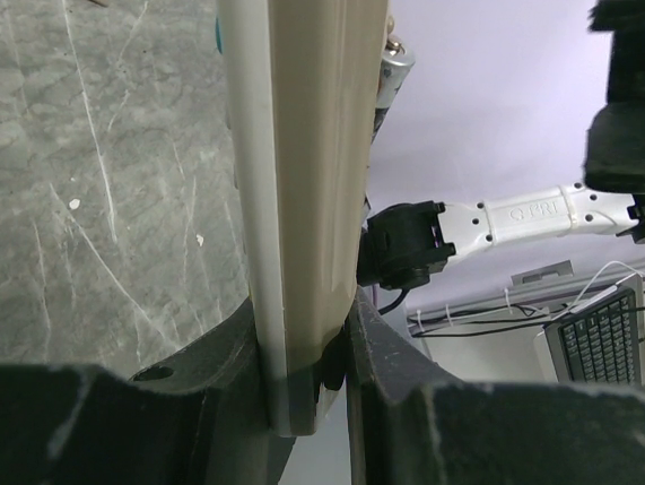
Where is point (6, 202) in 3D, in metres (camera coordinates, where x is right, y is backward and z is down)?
(-0.158, -0.222, -0.020)

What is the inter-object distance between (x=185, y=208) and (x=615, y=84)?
28.8 cm

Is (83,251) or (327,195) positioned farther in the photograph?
(83,251)

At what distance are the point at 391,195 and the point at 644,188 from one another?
700 mm

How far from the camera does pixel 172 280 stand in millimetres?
312

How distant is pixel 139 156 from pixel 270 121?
28.6cm

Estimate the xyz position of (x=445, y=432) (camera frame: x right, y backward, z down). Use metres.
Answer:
(0.009, -0.030, 0.013)

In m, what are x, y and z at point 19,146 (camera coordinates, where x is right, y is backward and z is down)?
(-0.161, -0.237, -0.051)

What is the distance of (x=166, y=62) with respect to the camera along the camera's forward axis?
0.375 metres

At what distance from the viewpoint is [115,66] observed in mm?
318

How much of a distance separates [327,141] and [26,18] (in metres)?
0.289

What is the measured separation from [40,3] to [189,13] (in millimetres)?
179

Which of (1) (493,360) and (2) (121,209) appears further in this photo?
(1) (493,360)

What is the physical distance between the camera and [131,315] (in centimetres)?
27.2

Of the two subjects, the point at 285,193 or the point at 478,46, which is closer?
the point at 285,193

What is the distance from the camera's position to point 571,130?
0.661 m

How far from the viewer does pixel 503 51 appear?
0.642 meters

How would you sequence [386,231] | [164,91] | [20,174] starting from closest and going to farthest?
[20,174] → [164,91] → [386,231]

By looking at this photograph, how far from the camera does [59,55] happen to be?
275 mm

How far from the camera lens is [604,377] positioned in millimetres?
762

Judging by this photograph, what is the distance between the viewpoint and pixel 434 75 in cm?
68.2

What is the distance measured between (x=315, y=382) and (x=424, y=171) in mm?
689

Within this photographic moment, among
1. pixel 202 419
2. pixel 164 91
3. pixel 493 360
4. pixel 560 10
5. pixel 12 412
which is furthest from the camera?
pixel 493 360
